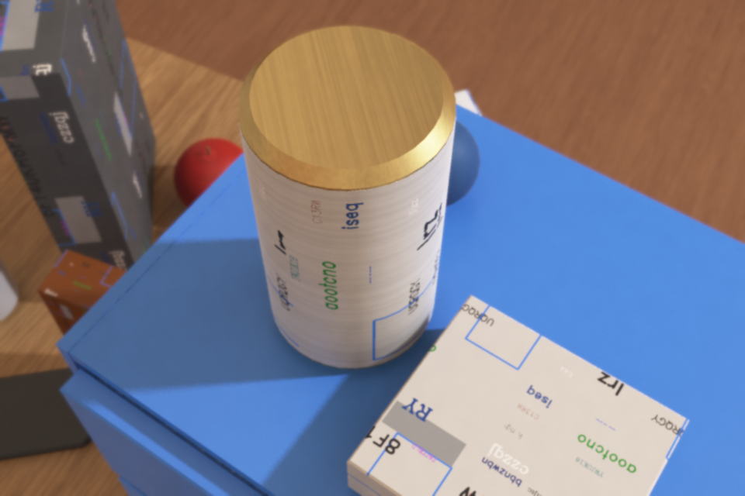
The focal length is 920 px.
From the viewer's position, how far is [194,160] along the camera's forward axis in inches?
33.64

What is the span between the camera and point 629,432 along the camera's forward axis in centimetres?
31.5

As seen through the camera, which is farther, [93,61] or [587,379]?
[93,61]

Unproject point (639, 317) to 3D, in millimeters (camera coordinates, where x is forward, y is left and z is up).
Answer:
(371, -108, -28)

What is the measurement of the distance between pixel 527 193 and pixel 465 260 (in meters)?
0.046

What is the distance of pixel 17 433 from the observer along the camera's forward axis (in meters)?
0.769

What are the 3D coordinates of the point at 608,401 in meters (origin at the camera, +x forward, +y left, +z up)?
(0.322, -0.083, -0.054)

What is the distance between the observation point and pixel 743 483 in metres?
0.332

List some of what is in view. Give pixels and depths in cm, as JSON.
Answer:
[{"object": "box", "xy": [512, 421], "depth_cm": 31.8}]

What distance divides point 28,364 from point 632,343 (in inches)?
24.09

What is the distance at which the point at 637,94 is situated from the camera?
72.85 inches

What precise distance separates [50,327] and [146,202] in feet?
0.475

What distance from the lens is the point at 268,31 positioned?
6.392 ft

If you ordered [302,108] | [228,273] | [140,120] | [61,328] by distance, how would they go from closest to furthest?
[302,108] < [228,273] < [61,328] < [140,120]

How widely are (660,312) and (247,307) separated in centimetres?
16.7

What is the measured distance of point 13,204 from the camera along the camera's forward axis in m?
0.912

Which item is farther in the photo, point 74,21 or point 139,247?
point 139,247

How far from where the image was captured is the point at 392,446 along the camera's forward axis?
31.3 cm
